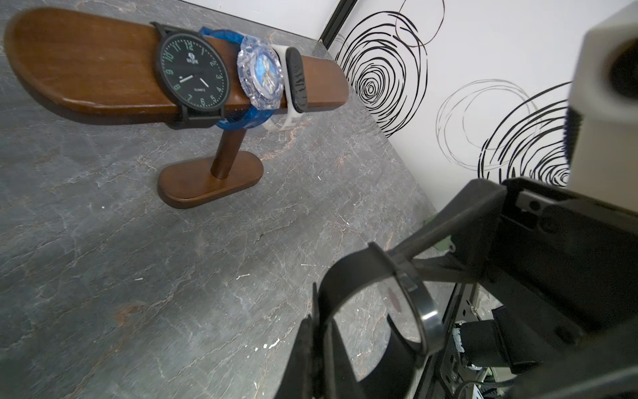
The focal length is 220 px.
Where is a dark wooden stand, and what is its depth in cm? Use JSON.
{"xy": [193, 182], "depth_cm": 24.7}
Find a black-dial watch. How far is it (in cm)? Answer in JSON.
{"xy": [191, 73], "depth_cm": 12.8}
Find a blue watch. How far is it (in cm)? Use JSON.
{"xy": [260, 72], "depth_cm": 15.3}
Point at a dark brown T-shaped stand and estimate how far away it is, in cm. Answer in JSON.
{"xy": [80, 59], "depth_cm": 10.2}
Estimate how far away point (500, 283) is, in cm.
14.2
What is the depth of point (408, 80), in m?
0.617
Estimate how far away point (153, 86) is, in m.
0.120
